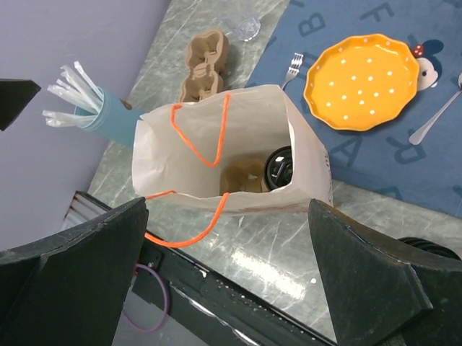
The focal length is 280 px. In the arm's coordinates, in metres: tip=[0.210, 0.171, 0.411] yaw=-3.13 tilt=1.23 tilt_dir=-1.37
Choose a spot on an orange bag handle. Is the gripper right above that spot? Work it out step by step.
Orange bag handle: pixel (221, 132)
Going straight down, the gripper lands at: (343, 243)
Gap right in the picture: about -0.093 m
Gap up in the picture: about 0.122 m
Picture right, in the arm's axes = (cos(yaw), sin(yaw)) = (cos(-3.13), sin(-3.13)) = (-1.000, -0.012)
Picture up, in the arm's axes = (-sin(yaw), cos(yaw)) = (0.012, -1.000)
Move = gap right * picture right + gap up * picture up = -0.093 * (-1.000, -0.012) + 0.122 * (0.012, -1.000) = (0.094, -0.121) m
Goal = tip + move = (0.210, 0.171) + (0.094, -0.121) = (0.304, 0.050) m
Length of the move = sqrt(0.094^2 + (-0.121)^2) = 0.153 m
Lined up (within 0.02 m)? 0.153 >= 0.02, so no
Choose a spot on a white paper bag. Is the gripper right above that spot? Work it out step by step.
White paper bag: pixel (265, 122)
Going straight down, the gripper lands at: (343, 243)
Gap right in the picture: about -0.067 m
Gap up in the picture: about 0.166 m
Picture right, in the arm's axes = (cos(yaw), sin(yaw)) = (cos(-3.13), sin(-3.13)) = (-1.000, -0.012)
Picture up, in the arm's axes = (-sin(yaw), cos(yaw)) = (0.012, -1.000)
Move = gap right * picture right + gap up * picture up = -0.067 * (-1.000, -0.012) + 0.166 * (0.012, -1.000) = (0.069, -0.165) m
Goal = tip + move = (0.210, 0.171) + (0.069, -0.165) = (0.279, 0.006) m
Length of the move = sqrt(0.069^2 + (-0.165)^2) = 0.179 m
Lined up (within 0.02 m)? 0.179 >= 0.02, so no
